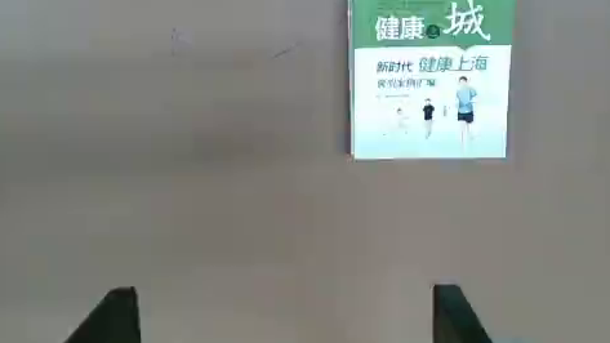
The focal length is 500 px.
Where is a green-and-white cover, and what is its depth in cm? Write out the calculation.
Location: (432, 0)
Endpoints: (351, 47), (511, 47)
Size in the image = 511 - 351 = 160 px
Physical size ≈ 17.4 cm
Distance = focal length · physical size / size in the image = 500 · 17.4 / 160 = 54.4 cm
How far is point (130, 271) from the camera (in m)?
0.647
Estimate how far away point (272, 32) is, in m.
0.578
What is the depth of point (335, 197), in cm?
62.5
